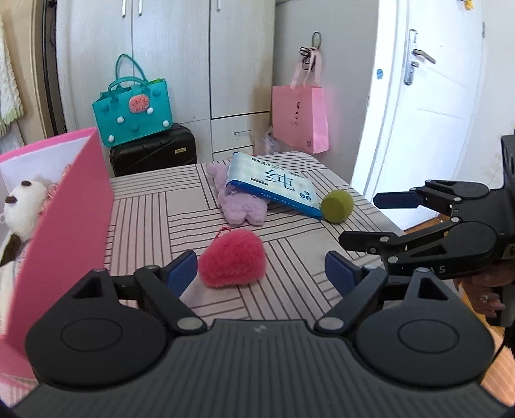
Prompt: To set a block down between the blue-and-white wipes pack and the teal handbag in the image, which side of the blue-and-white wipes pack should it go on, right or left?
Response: Left.

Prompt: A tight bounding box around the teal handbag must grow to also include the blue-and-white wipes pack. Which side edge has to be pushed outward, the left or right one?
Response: Right.

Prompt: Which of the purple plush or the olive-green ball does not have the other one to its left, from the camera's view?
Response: The purple plush.

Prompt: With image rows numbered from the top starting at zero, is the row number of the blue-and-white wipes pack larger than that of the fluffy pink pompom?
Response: No.

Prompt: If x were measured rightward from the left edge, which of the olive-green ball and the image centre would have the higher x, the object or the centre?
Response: The object.

